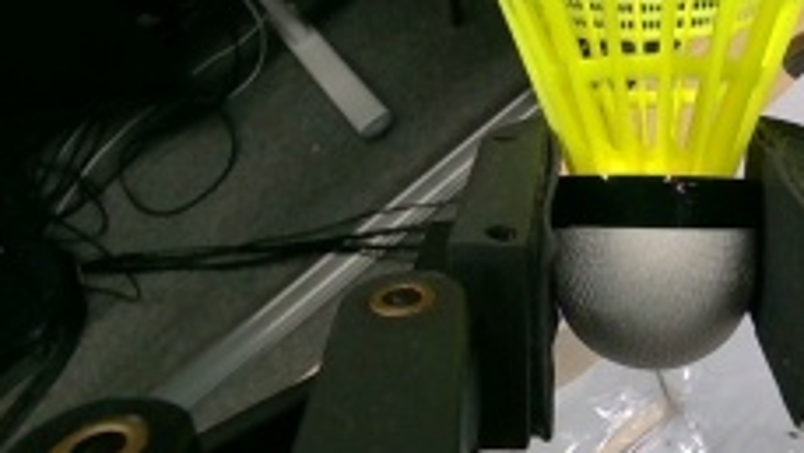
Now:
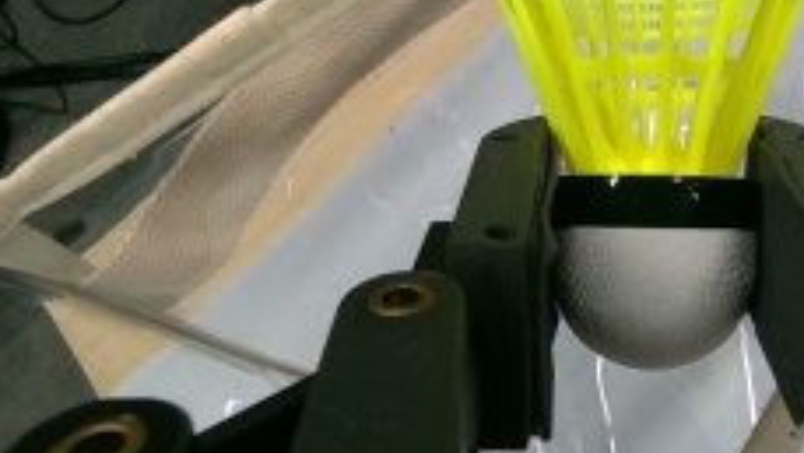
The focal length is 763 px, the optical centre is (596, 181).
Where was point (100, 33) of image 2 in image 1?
[179, 225]
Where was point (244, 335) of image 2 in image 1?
out of view
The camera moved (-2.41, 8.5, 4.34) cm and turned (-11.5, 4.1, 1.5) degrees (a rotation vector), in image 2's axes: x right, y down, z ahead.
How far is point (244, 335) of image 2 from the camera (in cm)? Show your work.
Match in image 1: out of view, so can't triangulate
Depth: about 36.3 cm
